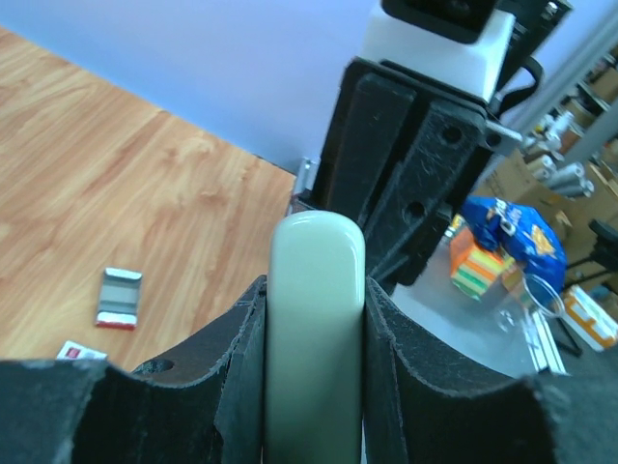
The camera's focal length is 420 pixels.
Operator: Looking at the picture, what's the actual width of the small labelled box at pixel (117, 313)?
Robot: 4.0 centimeters
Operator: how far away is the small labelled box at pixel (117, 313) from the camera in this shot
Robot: 43.5 centimeters
